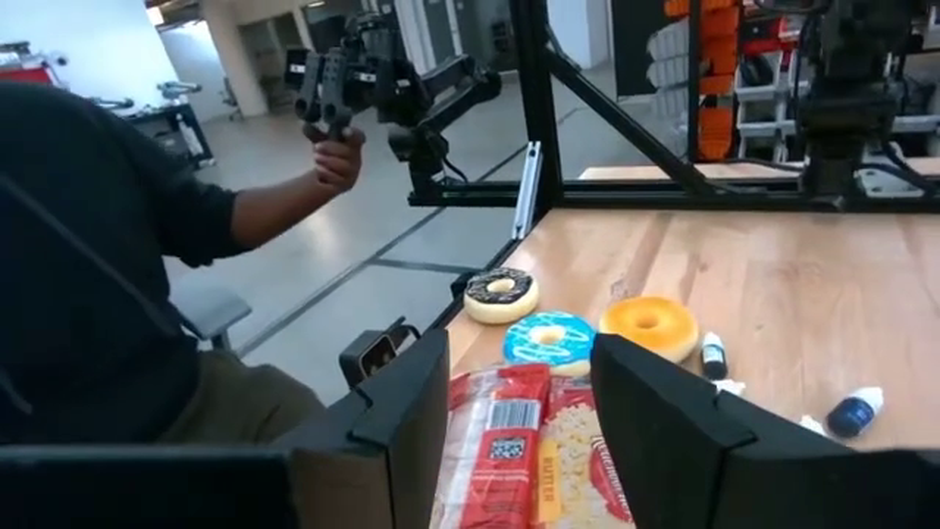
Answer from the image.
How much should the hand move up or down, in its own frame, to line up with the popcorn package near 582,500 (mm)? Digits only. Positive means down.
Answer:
171
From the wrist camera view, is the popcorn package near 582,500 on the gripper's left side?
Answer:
no
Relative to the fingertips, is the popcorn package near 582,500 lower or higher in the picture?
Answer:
lower
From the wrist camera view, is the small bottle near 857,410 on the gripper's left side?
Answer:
no
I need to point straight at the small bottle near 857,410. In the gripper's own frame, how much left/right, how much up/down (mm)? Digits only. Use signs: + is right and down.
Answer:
[242, 141]
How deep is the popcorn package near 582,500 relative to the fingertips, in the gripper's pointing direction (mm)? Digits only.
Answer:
117
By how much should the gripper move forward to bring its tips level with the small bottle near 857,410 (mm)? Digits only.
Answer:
161
